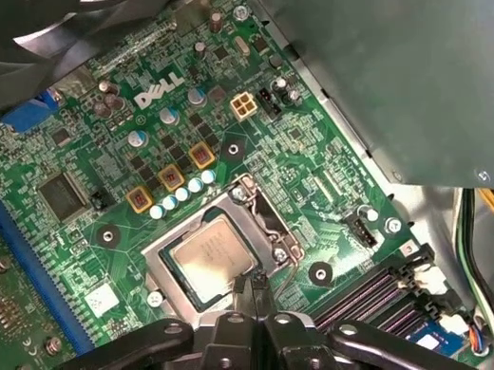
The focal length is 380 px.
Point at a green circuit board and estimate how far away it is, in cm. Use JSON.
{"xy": [305, 166], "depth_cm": 19.0}
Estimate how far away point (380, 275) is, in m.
0.182
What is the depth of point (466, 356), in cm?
18.4
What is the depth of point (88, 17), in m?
0.138
